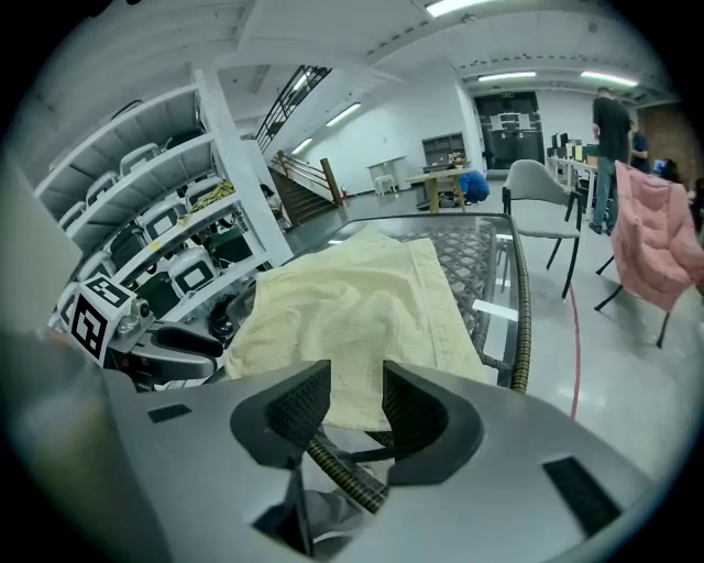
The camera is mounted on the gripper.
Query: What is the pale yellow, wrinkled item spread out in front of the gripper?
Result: A piece of cloth
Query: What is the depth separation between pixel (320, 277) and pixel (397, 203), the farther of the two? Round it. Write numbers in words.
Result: Nine feet
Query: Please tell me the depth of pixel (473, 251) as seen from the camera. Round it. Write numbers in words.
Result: One foot
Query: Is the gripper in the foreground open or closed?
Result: Open
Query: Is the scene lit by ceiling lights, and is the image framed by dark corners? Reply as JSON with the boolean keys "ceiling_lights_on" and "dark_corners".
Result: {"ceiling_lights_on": true, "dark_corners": true}
